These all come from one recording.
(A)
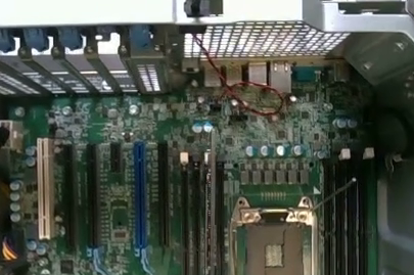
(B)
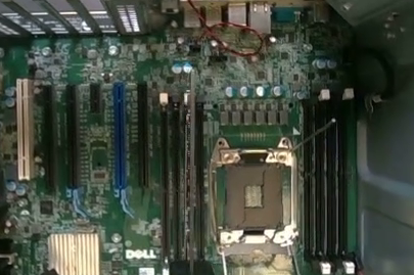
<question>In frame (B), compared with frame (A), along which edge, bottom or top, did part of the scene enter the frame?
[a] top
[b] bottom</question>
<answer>b</answer>
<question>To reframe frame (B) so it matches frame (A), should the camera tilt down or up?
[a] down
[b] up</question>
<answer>b</answer>
